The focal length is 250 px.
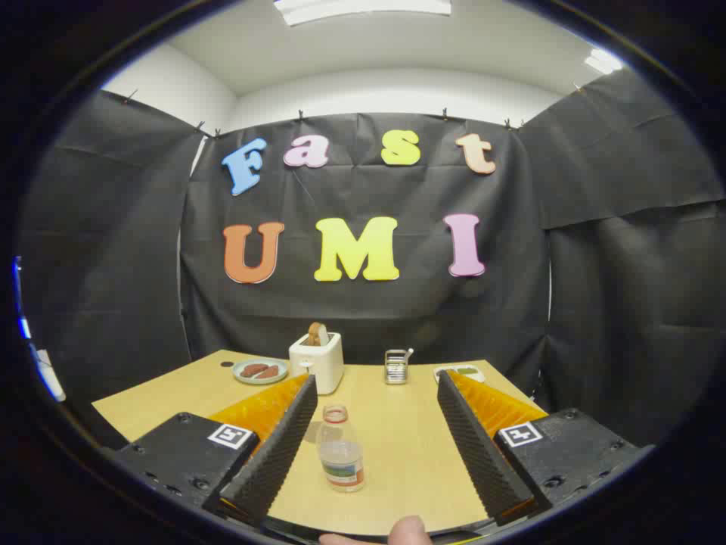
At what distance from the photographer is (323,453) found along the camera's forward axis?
0.780 ft

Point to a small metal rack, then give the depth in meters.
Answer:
[397,366], 0.726 meters

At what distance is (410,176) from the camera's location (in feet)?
3.509

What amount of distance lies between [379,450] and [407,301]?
2.180 feet

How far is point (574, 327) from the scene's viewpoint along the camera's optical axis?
0.713 m

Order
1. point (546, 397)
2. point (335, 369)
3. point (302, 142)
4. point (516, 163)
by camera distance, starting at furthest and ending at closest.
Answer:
1. point (302, 142)
2. point (516, 163)
3. point (546, 397)
4. point (335, 369)

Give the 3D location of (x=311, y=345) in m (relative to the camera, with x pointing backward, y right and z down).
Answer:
(-0.704, -0.155, 0.249)

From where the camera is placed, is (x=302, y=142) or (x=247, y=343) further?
(x=302, y=142)

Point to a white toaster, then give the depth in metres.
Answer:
(317,361), 0.616 metres

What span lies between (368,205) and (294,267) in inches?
17.73

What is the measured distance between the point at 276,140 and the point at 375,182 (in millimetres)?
692

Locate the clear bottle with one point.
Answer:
[340, 448]

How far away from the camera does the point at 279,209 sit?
3.629ft

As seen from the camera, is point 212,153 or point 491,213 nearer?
point 491,213

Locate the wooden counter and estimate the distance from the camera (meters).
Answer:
[407,446], 0.377 meters

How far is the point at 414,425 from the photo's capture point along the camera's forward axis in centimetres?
45.9

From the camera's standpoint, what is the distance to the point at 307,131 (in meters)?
1.167

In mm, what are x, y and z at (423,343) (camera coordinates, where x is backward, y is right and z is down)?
(-936, 240, 325)

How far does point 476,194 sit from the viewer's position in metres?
1.000

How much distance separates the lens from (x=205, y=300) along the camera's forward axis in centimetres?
106.8

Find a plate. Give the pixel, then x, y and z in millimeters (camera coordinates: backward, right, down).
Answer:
(260, 371), at (-749, -363, 389)

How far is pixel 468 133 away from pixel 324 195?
0.883m
